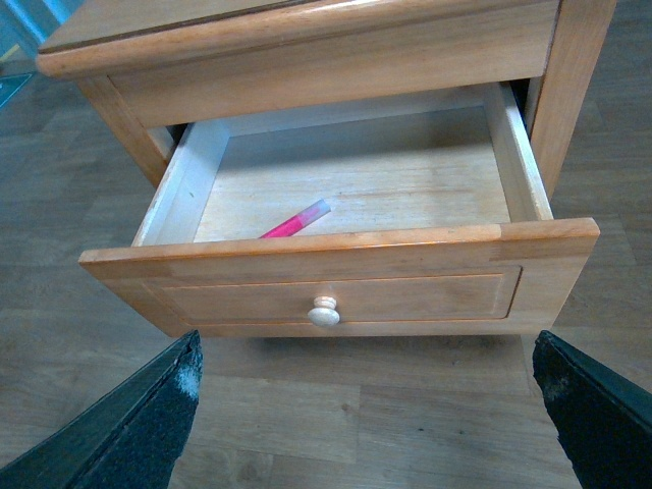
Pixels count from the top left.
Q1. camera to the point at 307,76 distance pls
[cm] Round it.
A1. 35

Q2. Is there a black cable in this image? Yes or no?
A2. No.

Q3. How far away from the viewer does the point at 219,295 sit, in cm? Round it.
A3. 34

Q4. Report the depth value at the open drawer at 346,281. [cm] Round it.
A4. 30

